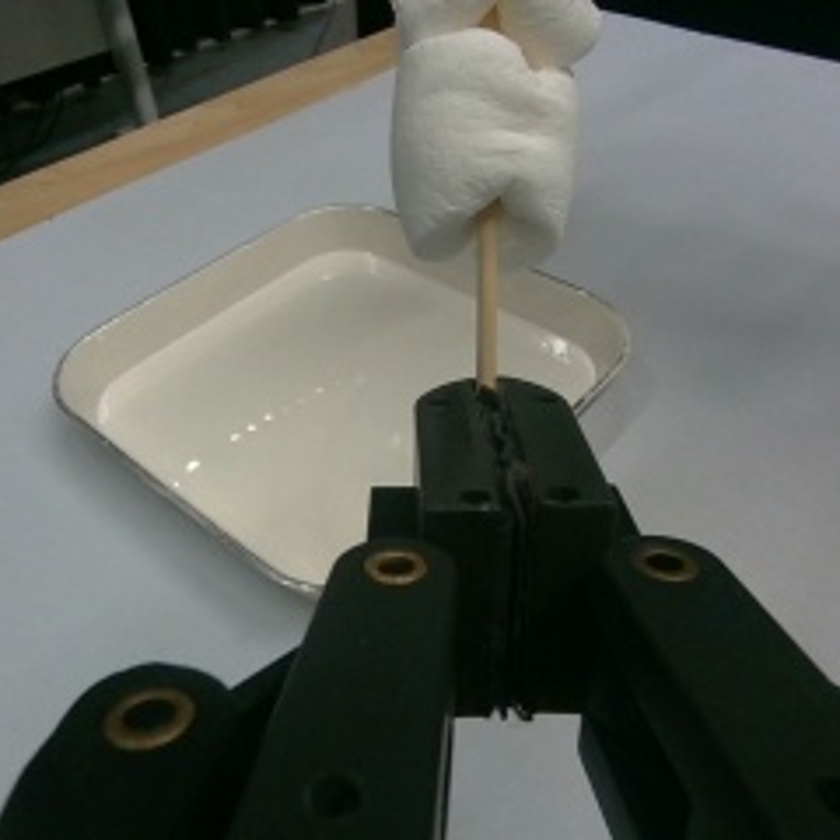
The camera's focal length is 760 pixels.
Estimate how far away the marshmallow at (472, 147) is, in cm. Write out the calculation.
Actual size ≈ 3.6 cm
Edges: (393, 147), (572, 147)
Size in the image = 572 - 393 = 179 px
Depth = focal length · actual size / size in the image = 760 · 3.6 / 179 = 15.3 cm
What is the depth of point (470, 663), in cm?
8.0
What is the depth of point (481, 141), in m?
0.146
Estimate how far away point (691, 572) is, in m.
0.072
